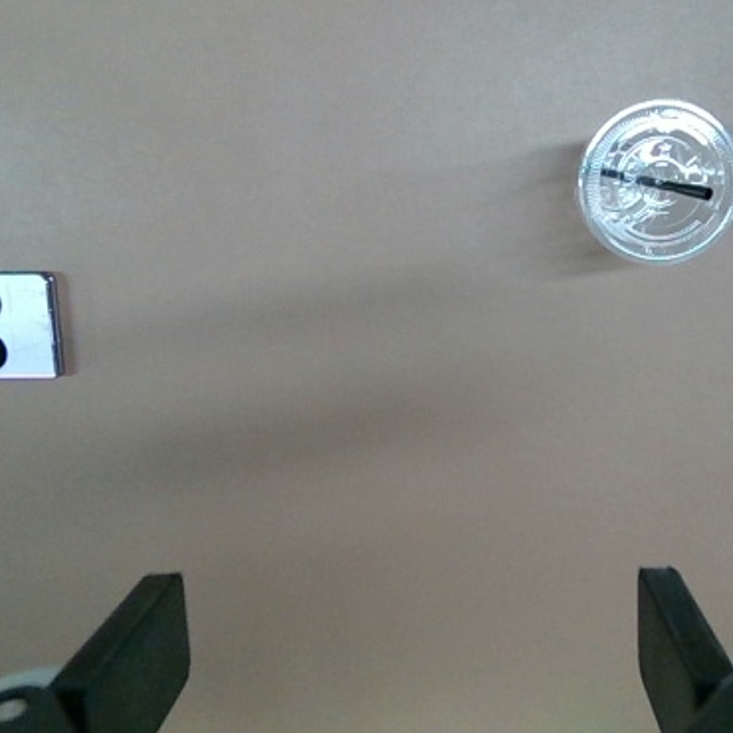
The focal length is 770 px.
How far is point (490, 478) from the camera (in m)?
0.640
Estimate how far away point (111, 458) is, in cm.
64.4
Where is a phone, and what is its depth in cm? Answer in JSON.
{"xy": [8, 310], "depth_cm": 60.6}
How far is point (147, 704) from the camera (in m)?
0.130
